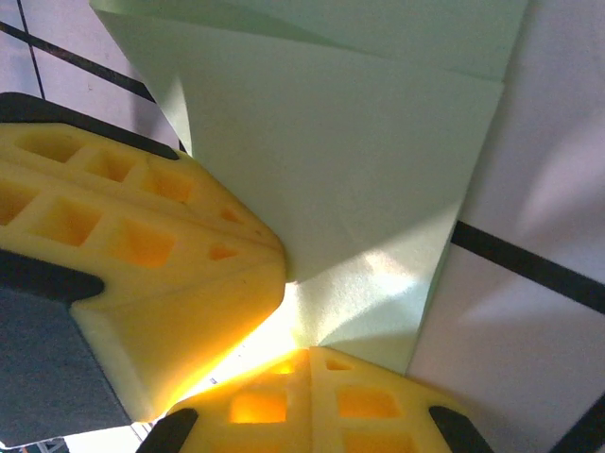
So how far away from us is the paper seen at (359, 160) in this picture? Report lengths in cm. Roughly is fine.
Approx. 6 cm
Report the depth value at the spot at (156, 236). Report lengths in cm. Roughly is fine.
Approx. 7 cm
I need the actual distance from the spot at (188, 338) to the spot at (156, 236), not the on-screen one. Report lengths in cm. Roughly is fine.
Approx. 2 cm
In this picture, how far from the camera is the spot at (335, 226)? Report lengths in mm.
Approx. 73 mm
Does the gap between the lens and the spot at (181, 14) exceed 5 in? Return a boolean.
False
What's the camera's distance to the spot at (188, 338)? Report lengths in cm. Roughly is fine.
Approx. 7 cm
